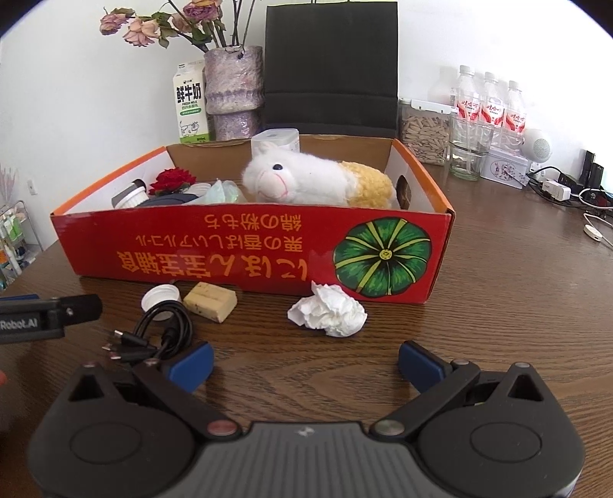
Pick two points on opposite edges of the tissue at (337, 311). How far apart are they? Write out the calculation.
Actual size ≈ 4.1 cm
Edge pixels: (300, 299), (364, 321)
Apparent size = √((364 − 300)² + (321 − 299)²) = 68 px
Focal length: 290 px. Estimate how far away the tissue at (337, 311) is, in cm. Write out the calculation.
Depth = focal length × actual size ÷ apparent size = 290 × 4.1 ÷ 68 = 17.5 cm
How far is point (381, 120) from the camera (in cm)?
45.9
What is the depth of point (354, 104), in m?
0.454
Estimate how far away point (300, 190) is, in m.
0.193
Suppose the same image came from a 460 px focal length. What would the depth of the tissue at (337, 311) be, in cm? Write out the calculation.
Depth = focal length × actual size ÷ apparent size = 460 × 4.1 ÷ 68 = 27.7 cm
